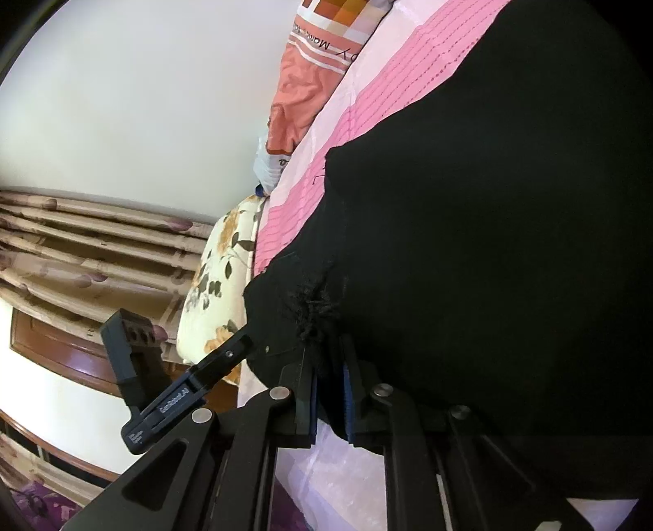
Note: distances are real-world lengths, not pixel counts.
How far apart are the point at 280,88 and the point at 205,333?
723mm

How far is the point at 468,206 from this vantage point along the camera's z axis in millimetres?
88

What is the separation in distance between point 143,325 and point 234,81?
647 millimetres

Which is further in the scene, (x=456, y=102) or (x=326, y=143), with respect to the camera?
(x=326, y=143)

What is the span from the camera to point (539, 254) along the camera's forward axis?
61mm

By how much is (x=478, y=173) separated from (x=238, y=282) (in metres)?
0.710

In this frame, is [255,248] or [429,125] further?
[255,248]

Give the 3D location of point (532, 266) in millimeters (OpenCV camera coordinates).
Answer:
(67, -1, 62)

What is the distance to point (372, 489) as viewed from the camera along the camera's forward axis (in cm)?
10.5

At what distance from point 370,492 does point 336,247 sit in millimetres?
179

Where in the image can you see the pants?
(315,303)

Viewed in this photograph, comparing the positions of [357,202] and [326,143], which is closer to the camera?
[357,202]

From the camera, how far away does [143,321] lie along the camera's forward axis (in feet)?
0.649

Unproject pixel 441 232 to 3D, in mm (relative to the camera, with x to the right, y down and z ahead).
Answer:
(50, -15, 101)

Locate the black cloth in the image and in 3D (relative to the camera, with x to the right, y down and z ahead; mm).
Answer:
(491,245), at (60, -8, 78)

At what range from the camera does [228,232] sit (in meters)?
0.799

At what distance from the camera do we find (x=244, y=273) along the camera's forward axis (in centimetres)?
72.0

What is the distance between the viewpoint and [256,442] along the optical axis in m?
0.050

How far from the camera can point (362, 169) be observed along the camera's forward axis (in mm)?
167
